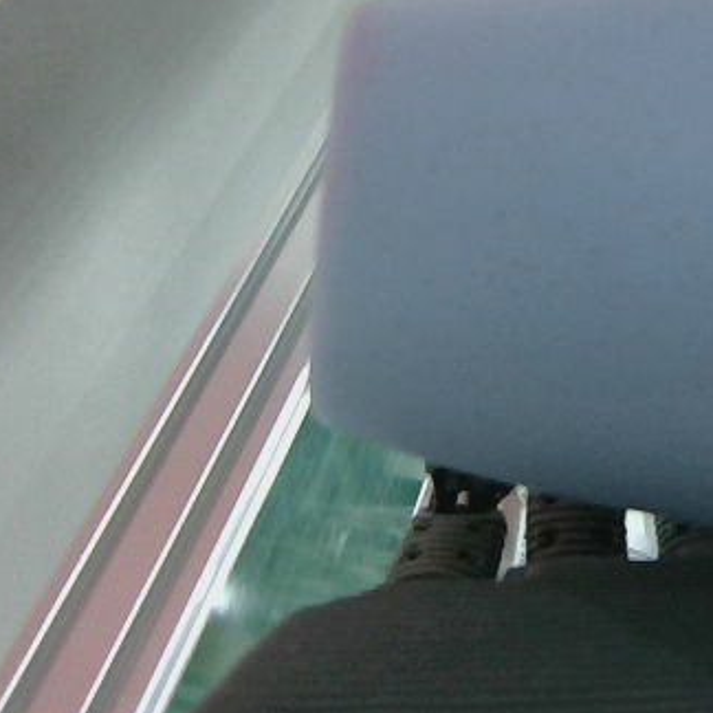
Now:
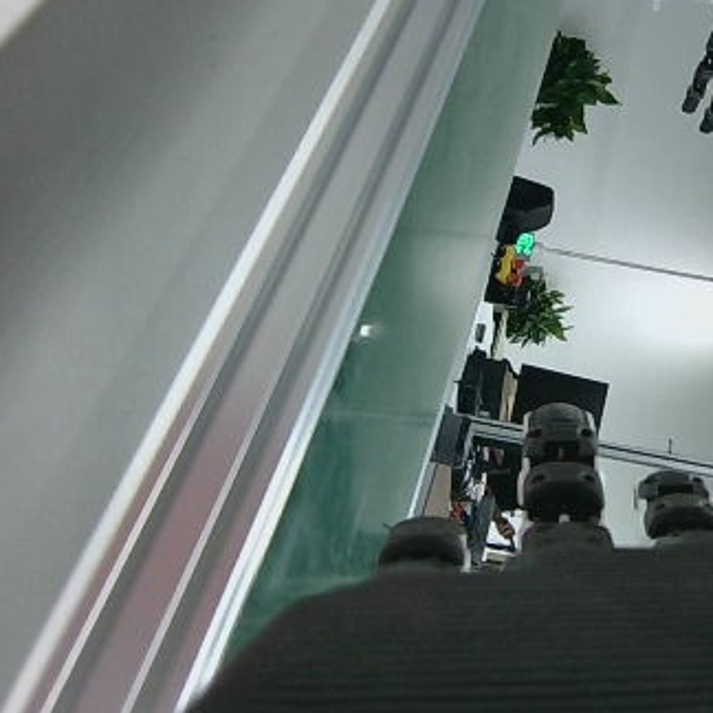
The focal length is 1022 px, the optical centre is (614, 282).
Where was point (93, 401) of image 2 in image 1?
[146, 291]
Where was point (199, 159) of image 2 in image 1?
[256, 66]
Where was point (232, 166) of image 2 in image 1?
[287, 76]
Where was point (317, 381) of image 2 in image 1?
hidden
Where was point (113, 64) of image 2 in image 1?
out of view
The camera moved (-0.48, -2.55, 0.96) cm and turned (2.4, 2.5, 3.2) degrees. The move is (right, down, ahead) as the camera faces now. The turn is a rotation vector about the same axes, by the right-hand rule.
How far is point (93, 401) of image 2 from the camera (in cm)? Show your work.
In image 1: (146, 291)
Lens distortion: small
With the camera's turn undone = (146, 291) rotated by (-2.4, -2.5, -3.2) degrees = (93, 362)
Shift in y = 362 − 401 = -39 px
Pixels from centre = 362 − 282 = 80 px
Depth = (focal length × move down − pixels from centre × move ahead) / shift = (1022 × (-2.55) − 80 × 0.96) / (-39) = (-2606.1 − 76.8) / (-39) = -2682.9 / (-39) = 68.8 cm
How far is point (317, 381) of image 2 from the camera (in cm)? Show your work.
In image 1: hidden, so can't triangulate
Depth by eye ≈ 40.9 cm
